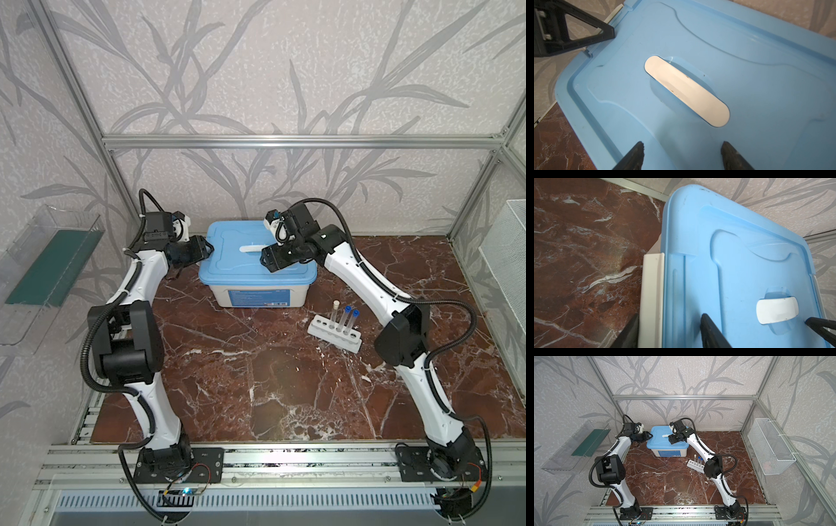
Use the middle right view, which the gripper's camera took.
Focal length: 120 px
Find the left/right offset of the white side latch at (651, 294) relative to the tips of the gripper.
0.5 in to the left
